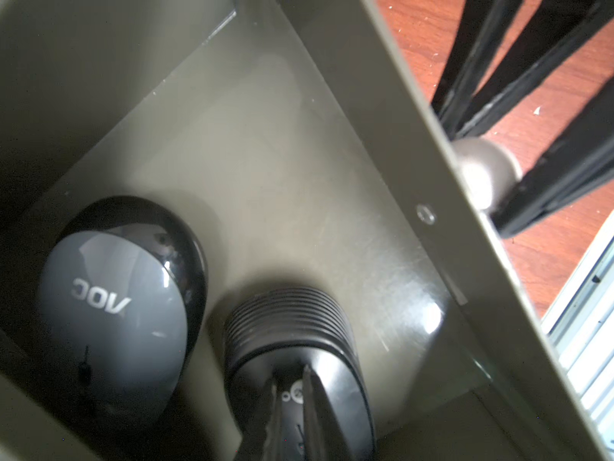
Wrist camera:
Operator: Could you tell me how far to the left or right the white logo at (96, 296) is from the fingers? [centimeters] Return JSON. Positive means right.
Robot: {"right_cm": -7.1}
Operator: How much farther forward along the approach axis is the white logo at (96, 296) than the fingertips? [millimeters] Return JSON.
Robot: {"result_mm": 11}
